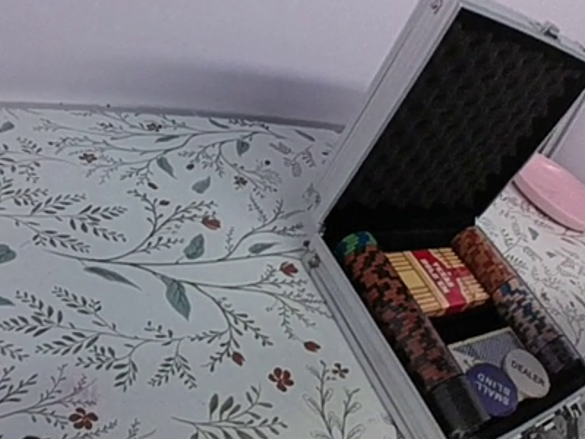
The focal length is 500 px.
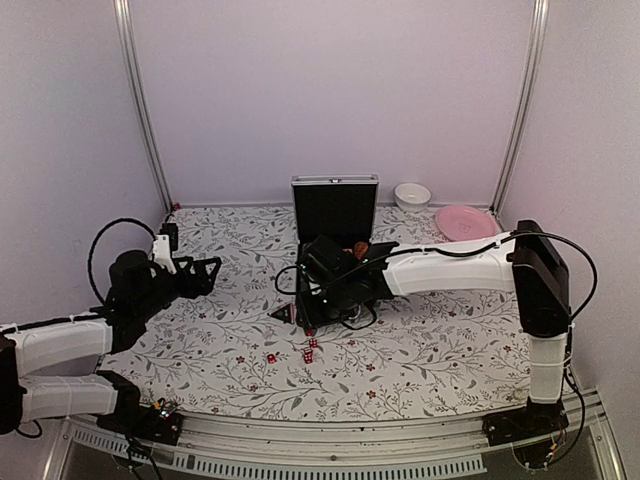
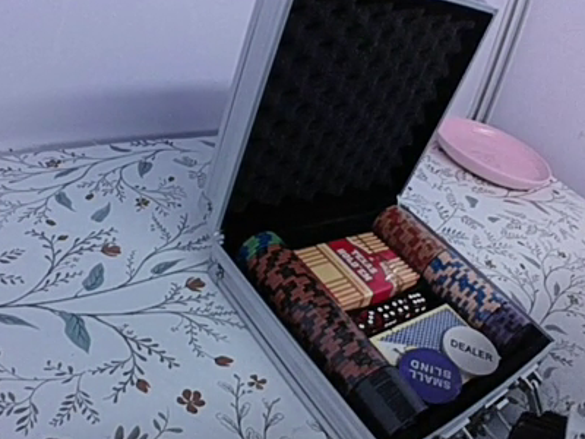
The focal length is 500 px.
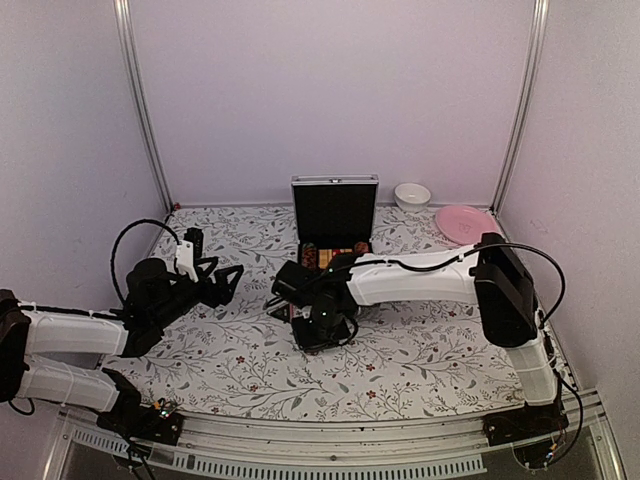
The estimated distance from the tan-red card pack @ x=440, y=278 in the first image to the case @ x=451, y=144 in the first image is 113 mm.
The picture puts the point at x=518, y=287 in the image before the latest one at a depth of 469 mm.
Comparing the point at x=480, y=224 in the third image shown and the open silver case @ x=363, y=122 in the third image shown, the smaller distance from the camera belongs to the open silver case @ x=363, y=122 in the third image shown.
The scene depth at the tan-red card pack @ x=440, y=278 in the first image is 412 mm.
